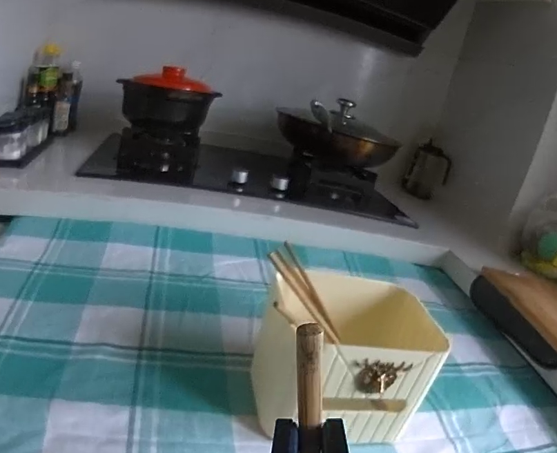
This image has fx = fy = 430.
depth of the surface at (350, 123) - 1.015 m.
the surface at (396, 102) depth value - 1.344 m.
the surface at (448, 445) camera range - 0.407 m.
camera depth of the surface at (297, 105) - 1.294 m.
